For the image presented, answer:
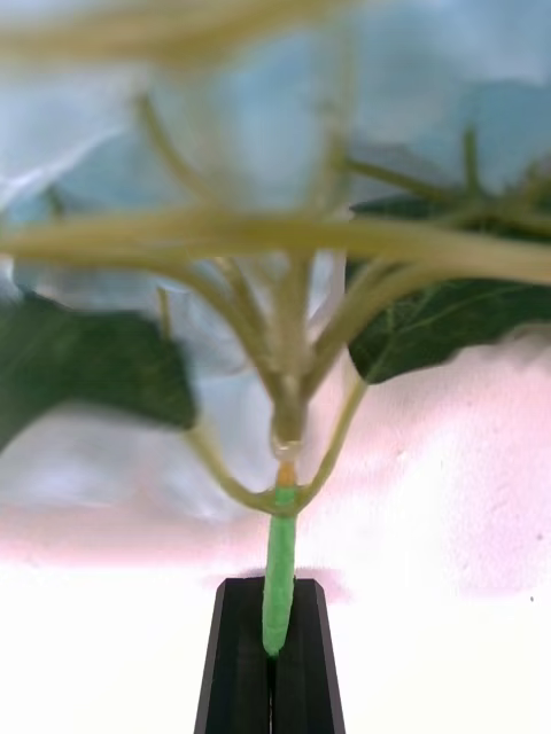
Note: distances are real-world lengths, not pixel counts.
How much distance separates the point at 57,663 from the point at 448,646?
98mm

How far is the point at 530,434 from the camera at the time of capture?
0.10 metres

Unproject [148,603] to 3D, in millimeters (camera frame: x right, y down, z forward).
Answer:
(-30, 58, 109)

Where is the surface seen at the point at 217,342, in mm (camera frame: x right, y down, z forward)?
(-11, -5, 92)

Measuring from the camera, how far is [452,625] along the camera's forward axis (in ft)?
0.35

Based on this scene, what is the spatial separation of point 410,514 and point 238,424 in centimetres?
4.4

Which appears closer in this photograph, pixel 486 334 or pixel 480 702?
pixel 486 334

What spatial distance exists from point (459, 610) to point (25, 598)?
105 mm

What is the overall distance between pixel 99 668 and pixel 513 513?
0.358 ft

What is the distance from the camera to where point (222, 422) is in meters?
0.10

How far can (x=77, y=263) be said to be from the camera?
89mm

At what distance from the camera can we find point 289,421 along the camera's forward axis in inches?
3.70

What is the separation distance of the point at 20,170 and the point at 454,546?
4.81 inches

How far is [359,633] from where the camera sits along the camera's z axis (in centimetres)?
10.9

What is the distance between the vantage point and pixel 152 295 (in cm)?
9.0

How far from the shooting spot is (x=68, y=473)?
99 mm

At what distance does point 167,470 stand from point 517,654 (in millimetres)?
96

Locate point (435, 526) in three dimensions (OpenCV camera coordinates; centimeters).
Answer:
(3.7, 3.7, 10.2)

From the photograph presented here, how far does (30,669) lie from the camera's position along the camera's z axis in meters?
0.11
